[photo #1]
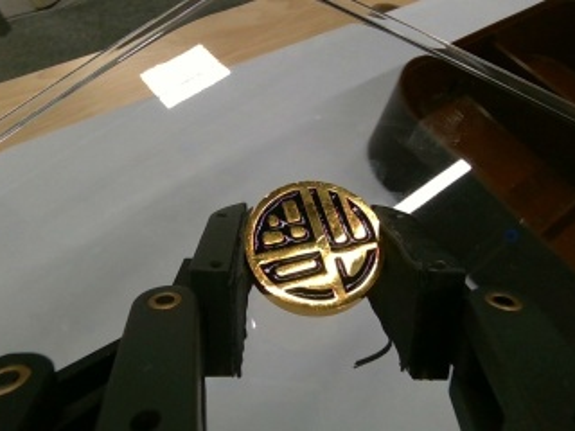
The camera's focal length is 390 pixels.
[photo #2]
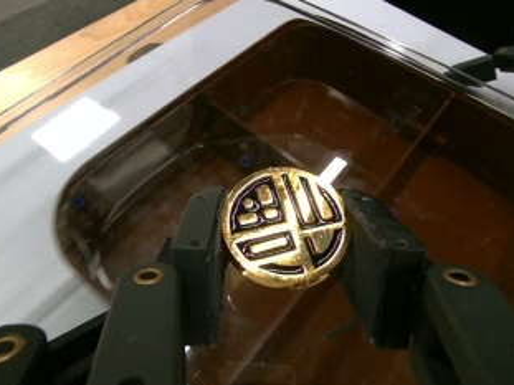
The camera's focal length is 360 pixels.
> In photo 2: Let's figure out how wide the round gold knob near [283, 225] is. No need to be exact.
30 millimetres
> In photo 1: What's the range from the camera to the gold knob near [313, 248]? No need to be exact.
87 millimetres
